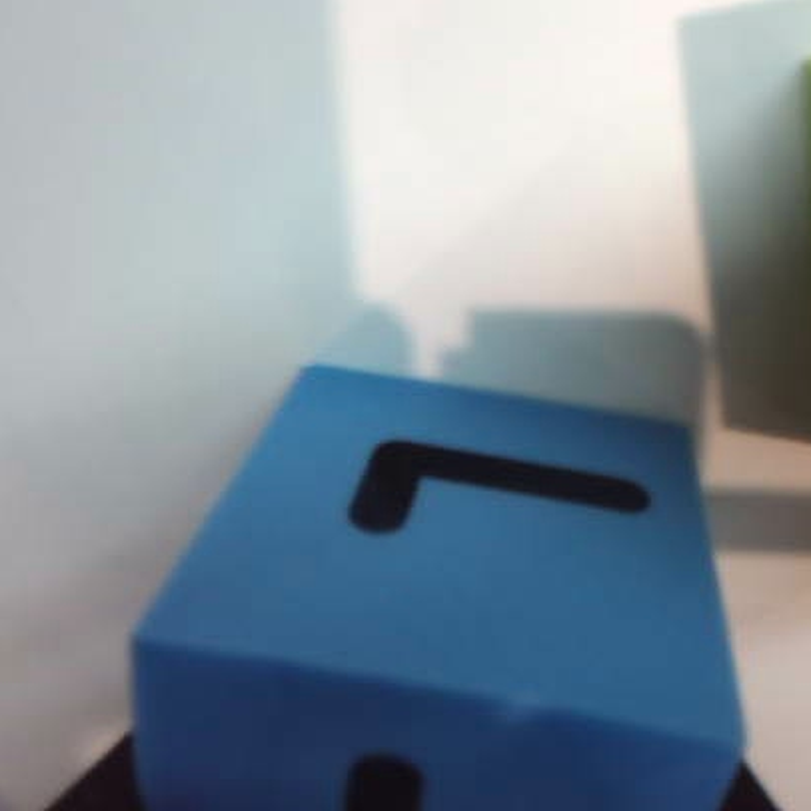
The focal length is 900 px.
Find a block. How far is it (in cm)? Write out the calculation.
Pixel: (442, 602)
Endpoints: (164, 589), (716, 589)
Size in the image = 716 - 164 = 552 px
Physical size ≈ 4.8 cm
Depth = focal length · physical size / size in the image = 900 · 4.8 / 552 = 7.8 cm
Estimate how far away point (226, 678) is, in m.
0.068
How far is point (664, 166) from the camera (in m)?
0.106
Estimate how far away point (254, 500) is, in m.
0.085
